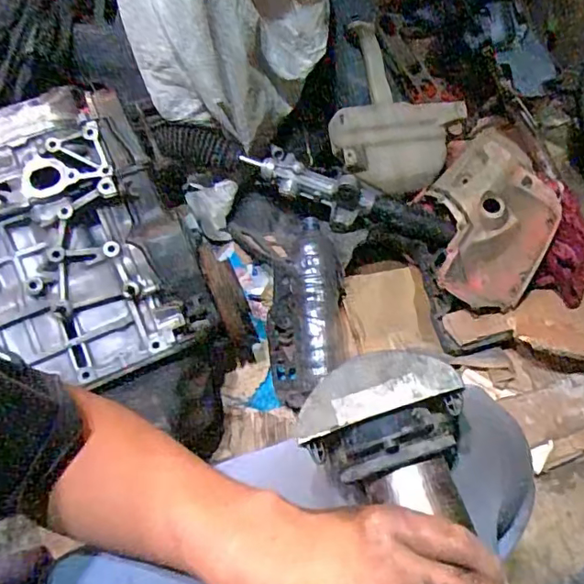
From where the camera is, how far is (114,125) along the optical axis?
816 mm

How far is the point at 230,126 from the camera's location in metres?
0.968

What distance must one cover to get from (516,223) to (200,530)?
869 millimetres

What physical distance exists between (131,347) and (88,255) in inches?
5.51

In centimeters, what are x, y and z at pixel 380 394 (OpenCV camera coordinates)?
(4.6, 5.2, 27.4)

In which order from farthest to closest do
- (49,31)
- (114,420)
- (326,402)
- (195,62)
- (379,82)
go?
(379,82)
(49,31)
(195,62)
(114,420)
(326,402)

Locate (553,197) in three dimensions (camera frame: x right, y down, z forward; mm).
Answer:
(498, -179, 948)

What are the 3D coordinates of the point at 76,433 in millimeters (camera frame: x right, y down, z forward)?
(-143, 93, 382)

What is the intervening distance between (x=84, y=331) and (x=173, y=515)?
480 mm

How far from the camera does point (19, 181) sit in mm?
756

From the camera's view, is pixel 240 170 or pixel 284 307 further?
pixel 240 170

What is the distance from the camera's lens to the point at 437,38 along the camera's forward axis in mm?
1115

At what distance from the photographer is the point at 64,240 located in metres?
0.773

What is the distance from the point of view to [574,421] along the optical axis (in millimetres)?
821

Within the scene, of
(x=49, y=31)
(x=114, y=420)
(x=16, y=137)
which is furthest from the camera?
(x=49, y=31)

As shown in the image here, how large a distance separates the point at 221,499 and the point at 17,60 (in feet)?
3.410

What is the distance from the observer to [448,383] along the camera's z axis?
27.8cm

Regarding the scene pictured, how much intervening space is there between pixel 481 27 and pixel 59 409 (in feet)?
3.668

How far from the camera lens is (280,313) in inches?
37.68

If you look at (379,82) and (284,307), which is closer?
(284,307)

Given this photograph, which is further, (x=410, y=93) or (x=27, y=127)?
(x=410, y=93)

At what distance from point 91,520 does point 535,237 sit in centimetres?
90.7

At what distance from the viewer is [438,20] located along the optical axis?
3.543ft
